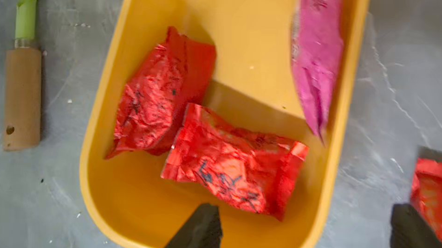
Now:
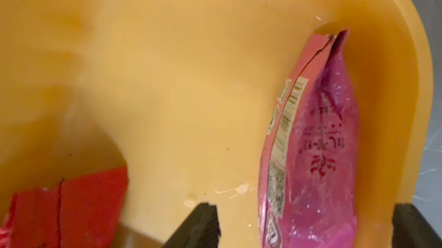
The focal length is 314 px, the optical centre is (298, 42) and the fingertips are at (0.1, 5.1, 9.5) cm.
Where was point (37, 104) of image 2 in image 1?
[173, 3]
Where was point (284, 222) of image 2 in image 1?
[300, 37]
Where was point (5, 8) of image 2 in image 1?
out of view
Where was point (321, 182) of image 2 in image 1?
[318, 13]
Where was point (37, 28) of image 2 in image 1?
out of view
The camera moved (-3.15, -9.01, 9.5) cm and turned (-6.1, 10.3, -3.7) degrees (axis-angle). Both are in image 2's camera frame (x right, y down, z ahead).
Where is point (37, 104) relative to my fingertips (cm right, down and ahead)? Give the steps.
Match in image 1: (173, 3)
Lens distortion: small
Corrected for the turn = (173, 3) rotated by (6.1, -10.3, 3.7) degrees = (102, -48)
Parallax in y = -48 - 104 = -152 px
Pixels from centre = -48 - 42 = -90 px
Depth = (focal length · move down - pixels from centre · move ahead) / parallax = (314 · (-9.01) - (-90) · 9.5) / (-152) = (-2829.14 - (-855)) / (-152) = -1974.14 / (-152) = 13.0 cm
Right of the camera ≈ -10.9 cm
Down from the camera ≈ 2.4 cm
Offset = (right, down, depth) - fingertips = (-10.9, 2.4, 13.0) - (0.1, 5.1, 9.5) = (-11.0, -2.7, 3.5) cm
Would closing now pinch that exact spot? no
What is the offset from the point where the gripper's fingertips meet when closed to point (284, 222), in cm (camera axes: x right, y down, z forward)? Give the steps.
Match in image 1: (300, 37)
Lens distortion: small
Corrected for the turn = (300, 37) rotated by (6.1, -10.3, 3.7) degrees = (244, 1)
Parallax in y = 1 - 222 = -221 px
Pixels from centre = 1 - 42 = -41 px
Depth = (focal length · move down - pixels from centre · move ahead) / parallax = (314 · (-9.01) - (-41) · 9.5) / (-221) = (-2829.14 - (-389.5)) / (-221) = -2439.64 / (-221) = 11.0 cm
Right of the camera ≈ -0.5 cm
Down from the camera ≈ 5.9 cm
Offset = (right, down, depth) - fingertips = (-0.5, 5.9, 11.0) - (0.1, 5.1, 9.5) = (-0.6, 0.8, 1.5) cm
Would closing now pinch that exact spot? maybe
